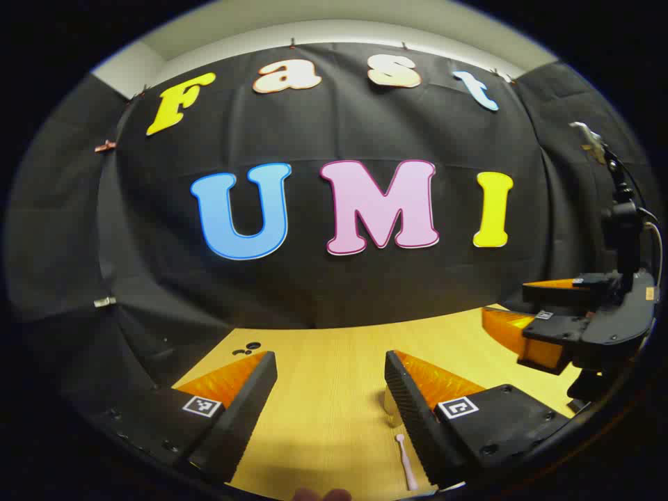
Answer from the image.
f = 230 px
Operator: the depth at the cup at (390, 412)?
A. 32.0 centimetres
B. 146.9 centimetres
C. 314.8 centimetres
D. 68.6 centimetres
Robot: A
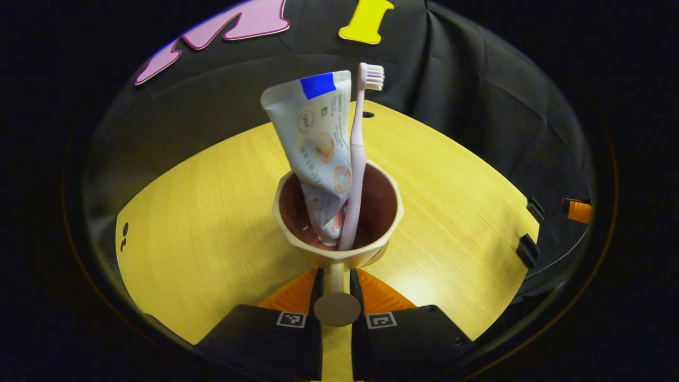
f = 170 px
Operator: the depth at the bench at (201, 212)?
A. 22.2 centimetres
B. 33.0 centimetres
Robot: A
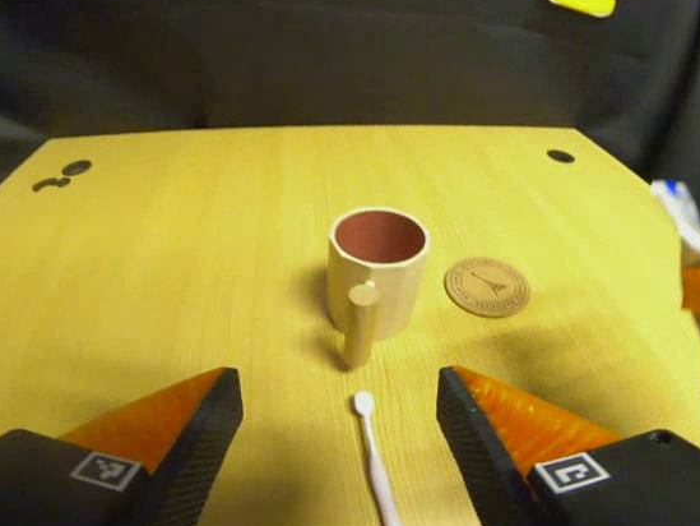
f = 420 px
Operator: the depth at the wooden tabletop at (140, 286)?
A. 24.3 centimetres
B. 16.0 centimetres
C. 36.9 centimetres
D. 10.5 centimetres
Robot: C
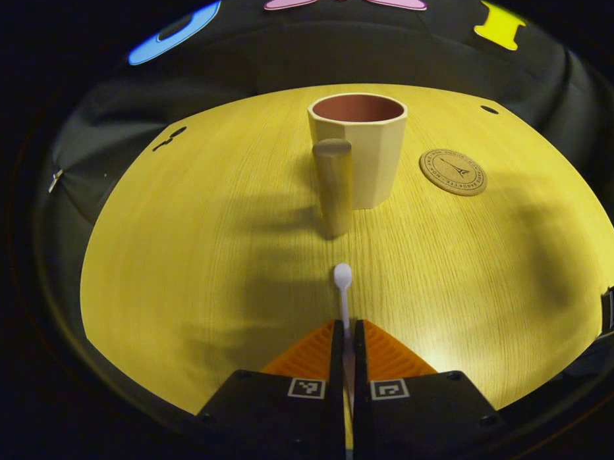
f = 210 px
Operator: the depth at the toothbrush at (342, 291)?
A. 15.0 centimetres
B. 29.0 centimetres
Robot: A
